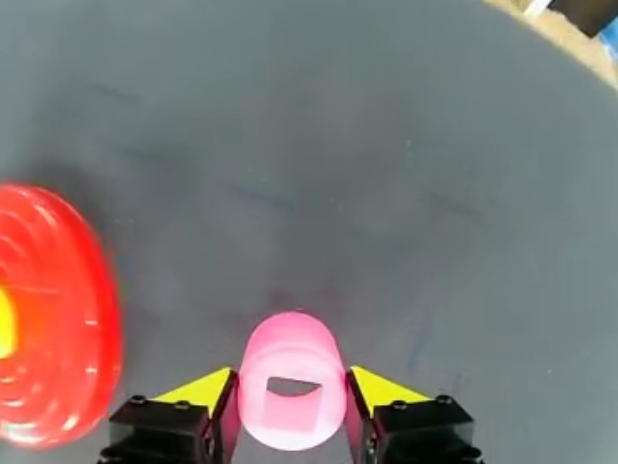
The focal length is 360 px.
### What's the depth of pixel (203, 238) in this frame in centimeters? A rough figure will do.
18 cm

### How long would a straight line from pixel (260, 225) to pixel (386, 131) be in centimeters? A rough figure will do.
9 cm

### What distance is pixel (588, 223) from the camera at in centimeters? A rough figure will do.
19 cm

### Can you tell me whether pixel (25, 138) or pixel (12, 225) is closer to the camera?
Pixel (12, 225)

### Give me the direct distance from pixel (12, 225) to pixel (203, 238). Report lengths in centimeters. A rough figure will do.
12 cm

